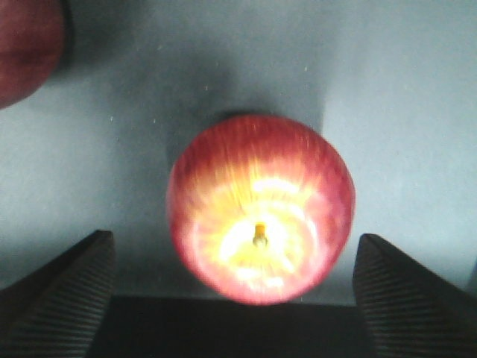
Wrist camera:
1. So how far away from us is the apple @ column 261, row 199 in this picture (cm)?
13 cm
